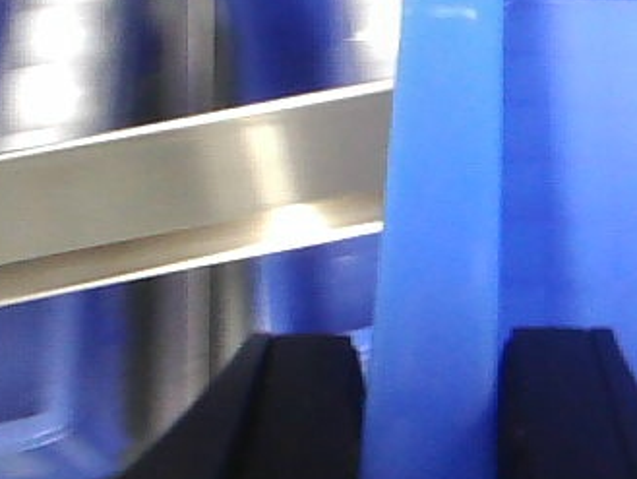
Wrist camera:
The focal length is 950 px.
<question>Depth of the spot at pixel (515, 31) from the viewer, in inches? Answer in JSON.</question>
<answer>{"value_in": 13.1}</answer>
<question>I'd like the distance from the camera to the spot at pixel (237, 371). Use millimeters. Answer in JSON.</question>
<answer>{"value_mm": 104}</answer>
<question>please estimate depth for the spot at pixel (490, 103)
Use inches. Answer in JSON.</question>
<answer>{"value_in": 5.1}</answer>
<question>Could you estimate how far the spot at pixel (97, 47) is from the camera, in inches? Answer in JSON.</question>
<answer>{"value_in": 16.9}</answer>
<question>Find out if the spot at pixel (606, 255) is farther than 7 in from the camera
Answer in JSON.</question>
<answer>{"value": true}</answer>
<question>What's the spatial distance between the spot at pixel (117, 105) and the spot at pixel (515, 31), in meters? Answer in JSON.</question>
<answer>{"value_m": 0.189}</answer>
